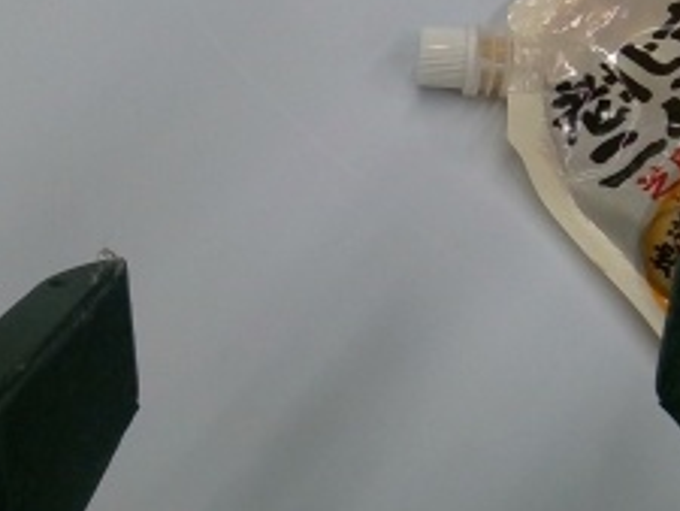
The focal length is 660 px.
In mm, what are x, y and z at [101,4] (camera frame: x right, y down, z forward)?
(-83, -87, 226)

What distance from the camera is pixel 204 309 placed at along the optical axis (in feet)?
0.603

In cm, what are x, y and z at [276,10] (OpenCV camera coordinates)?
(-2.1, -8.2, 21.9)

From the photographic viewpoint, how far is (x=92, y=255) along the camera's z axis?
19.2cm

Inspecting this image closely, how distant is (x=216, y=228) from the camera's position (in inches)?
7.58

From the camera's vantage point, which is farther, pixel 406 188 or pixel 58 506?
pixel 406 188

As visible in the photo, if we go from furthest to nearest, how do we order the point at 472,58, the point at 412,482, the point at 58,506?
the point at 472,58, the point at 412,482, the point at 58,506

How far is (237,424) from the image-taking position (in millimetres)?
172

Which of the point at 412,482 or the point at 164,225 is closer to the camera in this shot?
the point at 412,482

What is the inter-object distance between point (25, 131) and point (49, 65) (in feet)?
0.085

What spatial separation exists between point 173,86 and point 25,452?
0.537 ft

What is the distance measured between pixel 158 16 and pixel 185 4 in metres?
0.010

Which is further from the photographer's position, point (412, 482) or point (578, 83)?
point (578, 83)

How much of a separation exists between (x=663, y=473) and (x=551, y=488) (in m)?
0.027

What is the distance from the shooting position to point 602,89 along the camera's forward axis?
189 mm

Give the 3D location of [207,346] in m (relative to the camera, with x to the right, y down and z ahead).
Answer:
(-0.037, 0.025, 0.180)

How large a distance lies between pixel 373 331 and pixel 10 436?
4.75 inches

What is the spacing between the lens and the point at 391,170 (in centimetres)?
19.5

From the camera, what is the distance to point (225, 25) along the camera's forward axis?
21.8 centimetres

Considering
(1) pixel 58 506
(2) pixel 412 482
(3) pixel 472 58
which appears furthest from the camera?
(3) pixel 472 58

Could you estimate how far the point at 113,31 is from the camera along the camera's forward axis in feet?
0.725

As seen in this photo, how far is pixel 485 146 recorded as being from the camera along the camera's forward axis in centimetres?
19.5

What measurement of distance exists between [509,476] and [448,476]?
0.015m
